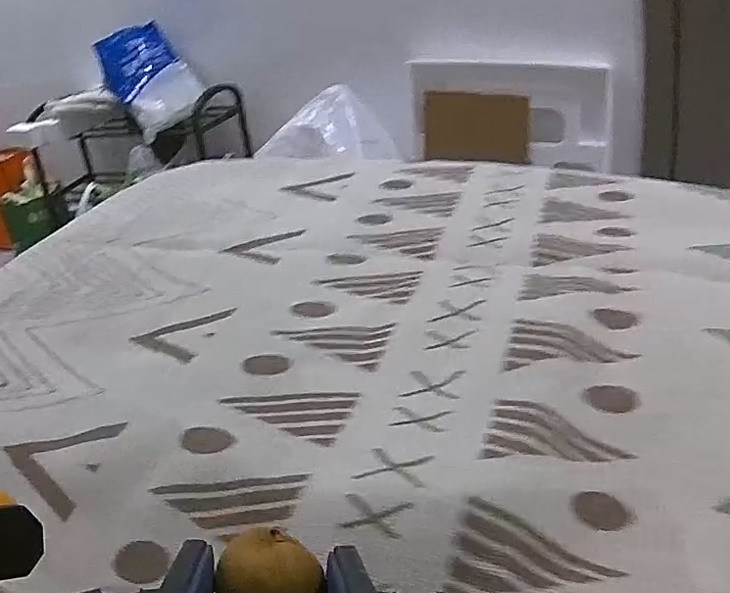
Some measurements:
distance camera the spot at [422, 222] roughly 15.0 inches
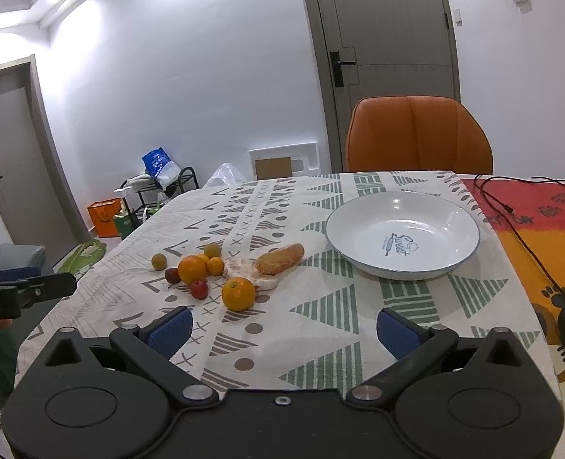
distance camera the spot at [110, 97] roughly 75.0 inches
